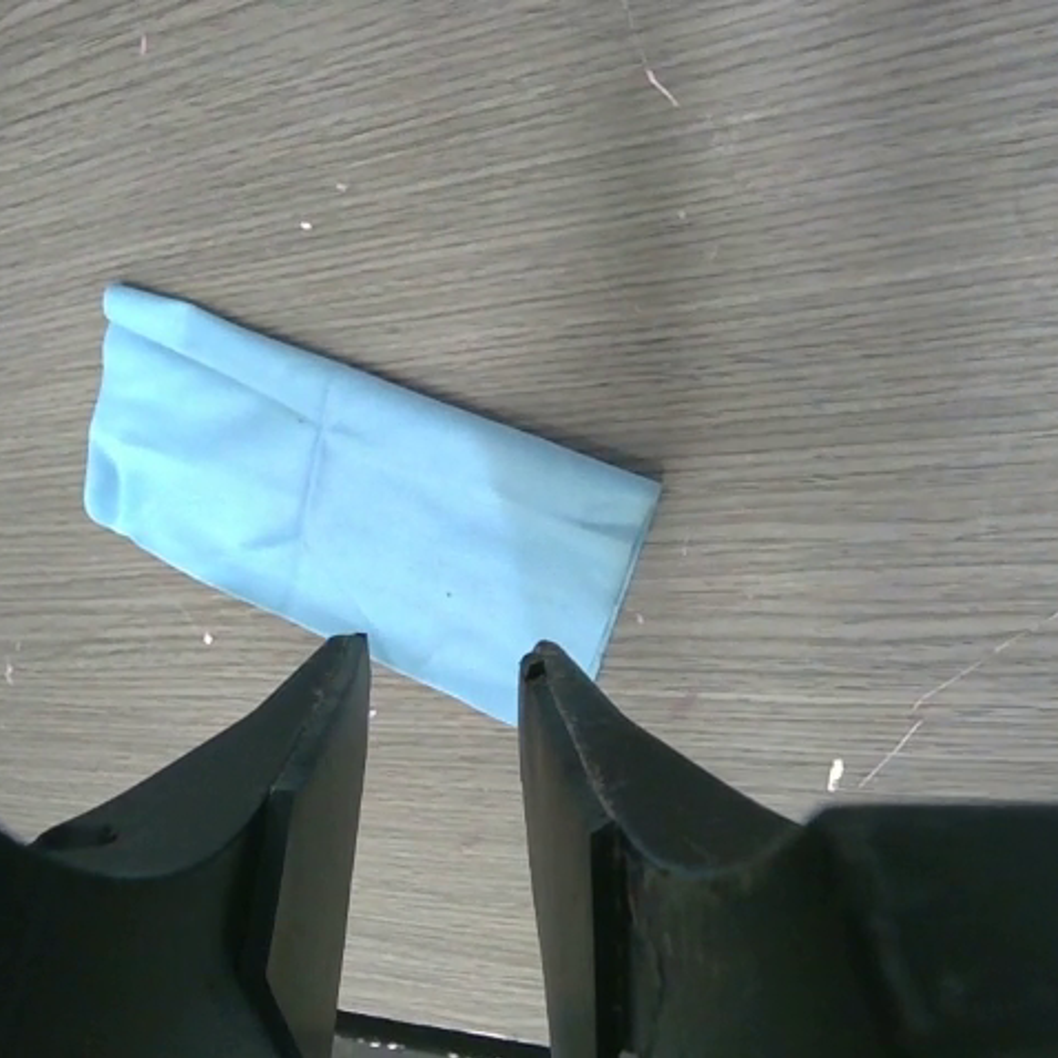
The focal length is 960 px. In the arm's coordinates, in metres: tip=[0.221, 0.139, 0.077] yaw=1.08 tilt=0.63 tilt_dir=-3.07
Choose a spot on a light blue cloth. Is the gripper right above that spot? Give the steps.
Light blue cloth: at (399, 521)
Going straight down, the gripper lands at: (551, 528)
Gap right in the image ≈ -0.036 m
Gap up in the image ≈ -0.002 m
Image right, in the arm's axes = (cos(yaw), sin(yaw)) = (cos(1.08), sin(1.08)) = (0.471, 0.882)
Image up, in the arm's axes = (-sin(yaw), cos(yaw)) = (-0.882, 0.471)
Move = gap right × image right + gap up × image up = -0.036 × (0.471, 0.882) + (-0.002) × (-0.882, 0.471) = (-0.015, -0.033) m
Target = tip + move = (0.221, 0.139) + (-0.015, -0.033) = (0.206, 0.106) m
Length of the move = √((-0.015)² + (-0.033)²) = 0.036 m
Lined up (within 0.02 m)? 0.036 ≥ 0.02, so no
